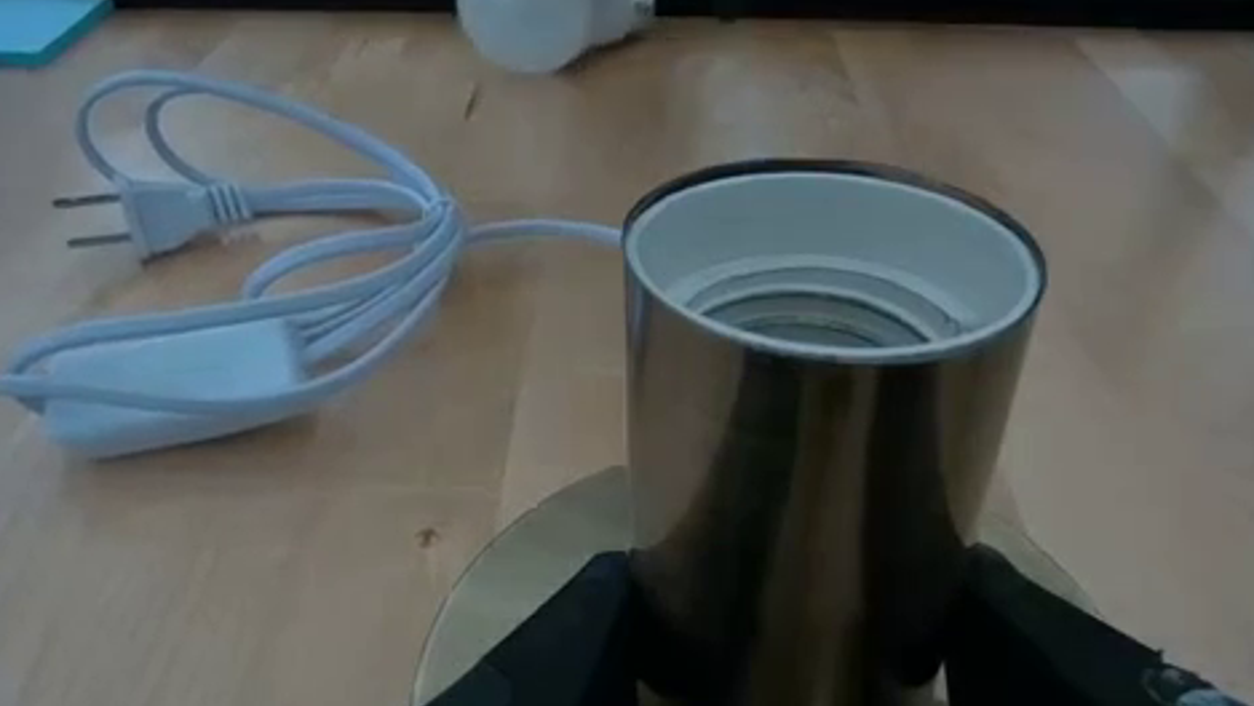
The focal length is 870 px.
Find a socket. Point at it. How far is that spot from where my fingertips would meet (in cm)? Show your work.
Where the fingertips would meet: pixel (794, 592), depth ≈ 11.0 cm
Socket: pixel (830, 461), depth ≈ 7.3 cm
Ahead = object depth - fingertip depth = 7.3 - 11.0 = -3.7 cm
Right of the fingertips ≈ 0.0 cm
Down from the fingertips ≈ -1.7 cm
Total distance = √(ahead² + right² + down²) = √((-3.7)² + 0.0² + (-1.7)²) = 4.1 cm
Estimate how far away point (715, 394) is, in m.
0.073
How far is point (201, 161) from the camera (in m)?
0.328
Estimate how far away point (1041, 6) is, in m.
0.461
